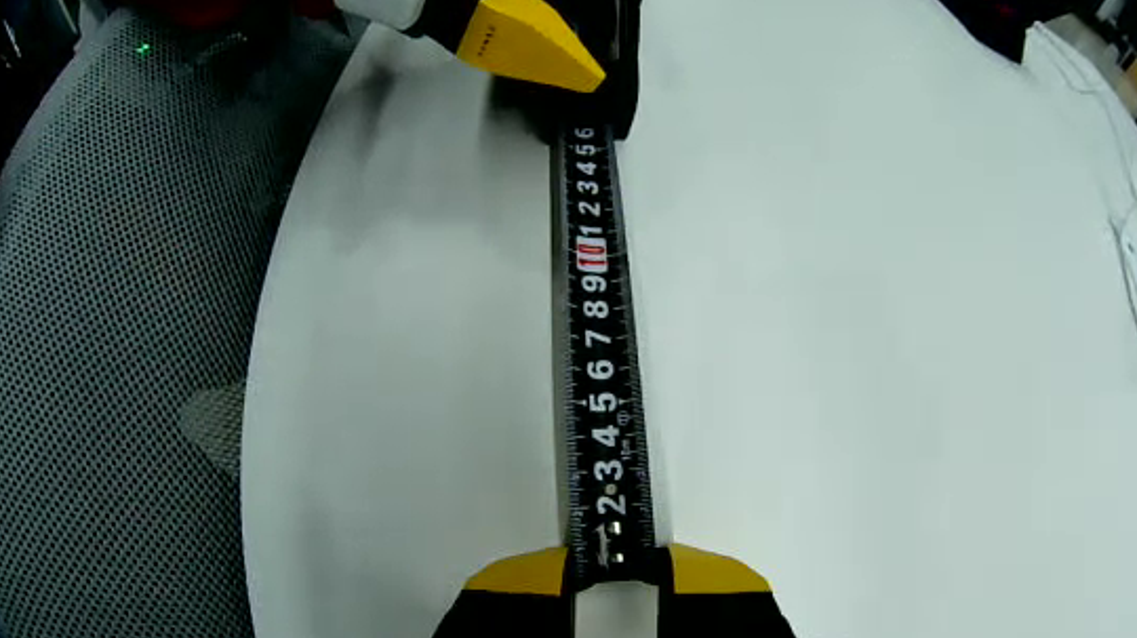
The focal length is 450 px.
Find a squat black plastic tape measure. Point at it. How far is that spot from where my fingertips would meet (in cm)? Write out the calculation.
Where the fingertips would meet: pixel (629, 528), depth ≈ 12.5 cm
Squat black plastic tape measure: pixel (609, 514), depth ≈ 11.0 cm
Forward = object depth - fingertip depth = 11.0 - 12.5 = -1.5 cm
Right of the fingertips ≈ -0.6 cm
Down from the fingertips ≈ -1.2 cm
Distance = √(forward² + right² + down²) = √((-1.5)² + (-0.6)² + (-1.2)²) = 2.0 cm
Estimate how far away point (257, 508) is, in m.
0.12
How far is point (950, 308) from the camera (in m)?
0.16
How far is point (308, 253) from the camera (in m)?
0.16
